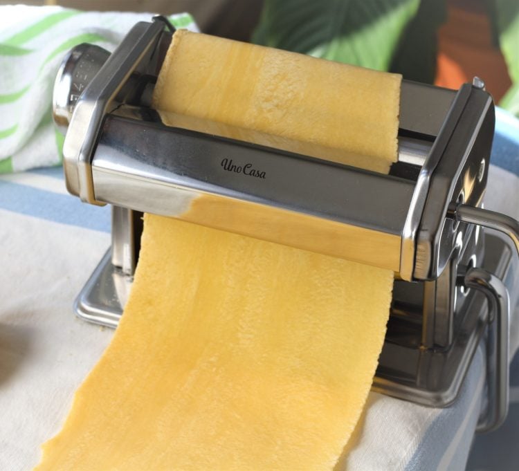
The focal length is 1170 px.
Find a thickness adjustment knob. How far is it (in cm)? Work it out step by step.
Position in the image: (75, 80)
Edge pixels: (55, 122), (92, 44)
Apparent size = √((92 − 55)² + (122 − 44)²) = 86 px
Physical size ≈ 4.8 cm
Depth = focal length × physical size ÷ apparent size = 1170 × 4.8 ÷ 86 = 65.3 cm
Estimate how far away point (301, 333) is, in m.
0.653
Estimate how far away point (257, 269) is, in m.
0.656
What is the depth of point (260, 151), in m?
0.602
